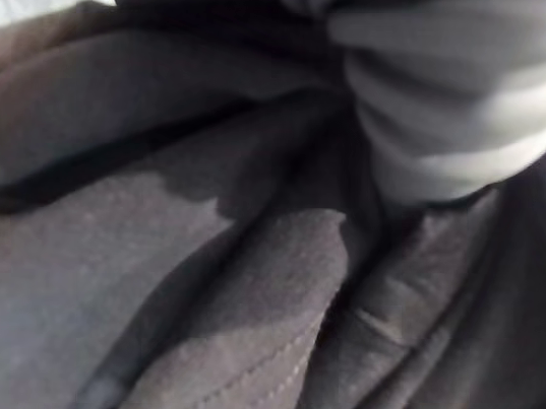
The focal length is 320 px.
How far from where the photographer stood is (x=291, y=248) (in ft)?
0.21

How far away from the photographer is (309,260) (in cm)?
6.4

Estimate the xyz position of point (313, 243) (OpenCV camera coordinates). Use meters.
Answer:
(0.008, 0.008, 0.065)

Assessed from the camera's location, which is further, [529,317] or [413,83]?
[529,317]

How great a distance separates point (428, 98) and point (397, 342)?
0.05m

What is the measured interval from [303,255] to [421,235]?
0.079 feet

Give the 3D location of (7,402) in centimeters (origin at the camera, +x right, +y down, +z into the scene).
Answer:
(-5.1, 3.8, 6.1)

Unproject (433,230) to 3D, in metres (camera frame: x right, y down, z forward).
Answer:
(0.032, 0.005, 0.063)

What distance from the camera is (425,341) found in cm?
6.7

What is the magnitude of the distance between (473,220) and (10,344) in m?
0.10

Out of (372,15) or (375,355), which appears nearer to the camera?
(372,15)

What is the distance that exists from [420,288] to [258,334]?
34 millimetres

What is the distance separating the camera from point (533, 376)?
0.07 metres

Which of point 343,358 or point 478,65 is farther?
point 343,358

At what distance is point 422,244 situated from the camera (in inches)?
2.50

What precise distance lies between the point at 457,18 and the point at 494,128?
16mm

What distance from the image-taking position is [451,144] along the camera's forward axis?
4.9 cm

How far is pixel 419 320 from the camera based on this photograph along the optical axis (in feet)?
0.22

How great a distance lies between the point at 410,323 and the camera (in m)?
0.07

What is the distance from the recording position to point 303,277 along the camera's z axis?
0.207 feet
